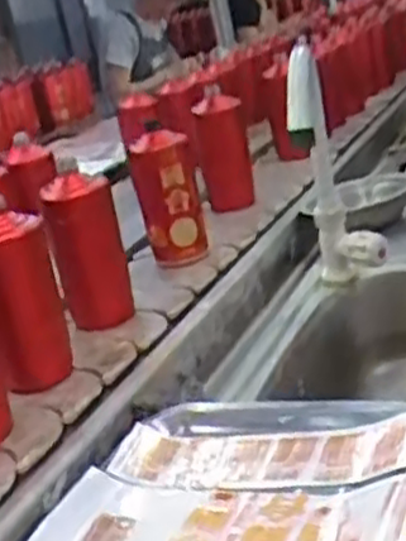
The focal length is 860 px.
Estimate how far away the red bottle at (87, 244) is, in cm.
97.8
